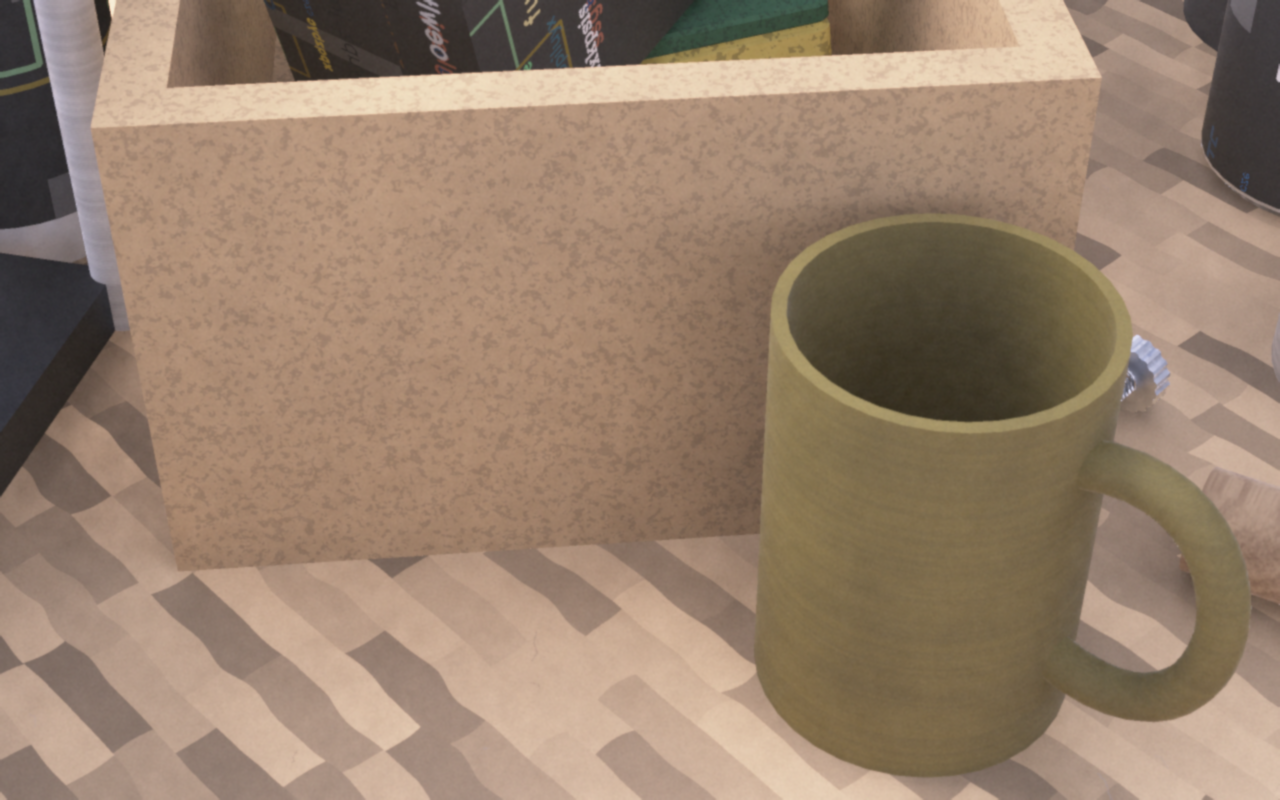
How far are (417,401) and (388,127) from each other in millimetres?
70

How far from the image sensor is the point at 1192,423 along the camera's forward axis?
1.720ft

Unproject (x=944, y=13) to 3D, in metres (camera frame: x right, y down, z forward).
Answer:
(0.072, -0.091, 0.497)

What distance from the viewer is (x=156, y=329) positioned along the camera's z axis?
43.9 centimetres

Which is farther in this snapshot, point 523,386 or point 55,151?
point 55,151

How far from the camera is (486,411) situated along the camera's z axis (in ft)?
1.516

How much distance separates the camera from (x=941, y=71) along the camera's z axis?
1.389 ft

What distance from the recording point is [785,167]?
42.8cm

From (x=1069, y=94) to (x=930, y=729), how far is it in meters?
0.132

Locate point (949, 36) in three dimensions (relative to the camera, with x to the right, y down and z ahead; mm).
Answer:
(73, -85, 493)

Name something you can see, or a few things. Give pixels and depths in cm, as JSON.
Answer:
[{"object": "mug", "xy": [959, 521], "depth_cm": 39.0}]

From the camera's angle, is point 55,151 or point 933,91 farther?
point 55,151

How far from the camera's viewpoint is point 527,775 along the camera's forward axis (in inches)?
17.23

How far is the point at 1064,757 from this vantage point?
17.37 inches

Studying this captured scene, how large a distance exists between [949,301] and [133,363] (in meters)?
0.221

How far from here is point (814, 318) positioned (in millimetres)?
429

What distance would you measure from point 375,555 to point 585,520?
49 mm

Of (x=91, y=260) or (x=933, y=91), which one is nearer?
(x=933, y=91)
